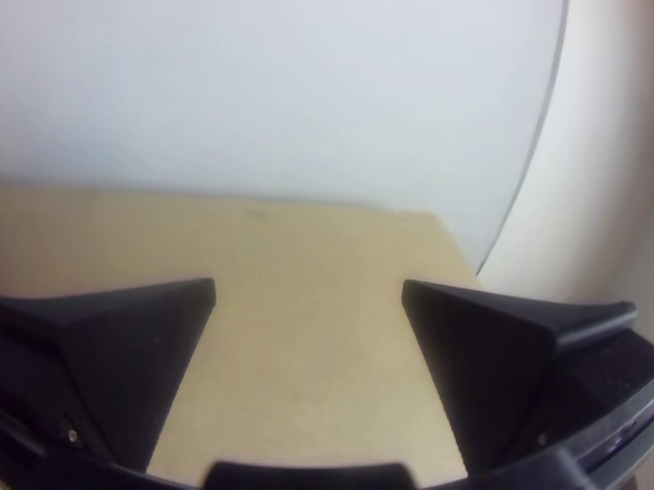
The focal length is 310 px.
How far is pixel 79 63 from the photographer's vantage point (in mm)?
381

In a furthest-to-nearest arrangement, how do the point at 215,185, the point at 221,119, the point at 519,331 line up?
1. the point at 215,185
2. the point at 221,119
3. the point at 519,331

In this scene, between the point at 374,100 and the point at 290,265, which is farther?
the point at 374,100

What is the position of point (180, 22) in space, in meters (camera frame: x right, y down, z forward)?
(-0.248, -0.372, 0.385)

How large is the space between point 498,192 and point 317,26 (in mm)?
560

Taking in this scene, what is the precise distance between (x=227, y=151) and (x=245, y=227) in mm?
203

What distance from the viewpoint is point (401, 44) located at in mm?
456

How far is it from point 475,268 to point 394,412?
69.9 cm

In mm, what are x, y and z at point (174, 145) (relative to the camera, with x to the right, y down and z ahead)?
(-293, -186, 528)

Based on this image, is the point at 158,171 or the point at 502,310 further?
the point at 158,171

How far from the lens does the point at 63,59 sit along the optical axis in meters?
0.364

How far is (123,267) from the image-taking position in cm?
33.0

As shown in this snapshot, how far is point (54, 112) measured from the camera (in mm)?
426

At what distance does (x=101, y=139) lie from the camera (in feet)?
1.611

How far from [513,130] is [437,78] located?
0.770 ft

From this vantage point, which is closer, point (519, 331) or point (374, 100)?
point (519, 331)

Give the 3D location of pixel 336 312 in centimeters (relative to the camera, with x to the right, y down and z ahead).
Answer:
(1.1, 7.5, 33.9)

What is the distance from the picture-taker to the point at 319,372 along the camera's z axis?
27.7 cm

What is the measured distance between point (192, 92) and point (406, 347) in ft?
1.712

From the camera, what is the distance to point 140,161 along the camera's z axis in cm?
53.7

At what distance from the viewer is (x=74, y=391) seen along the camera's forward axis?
0.038 m

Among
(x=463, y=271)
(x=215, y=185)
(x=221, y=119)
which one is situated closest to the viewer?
(x=463, y=271)
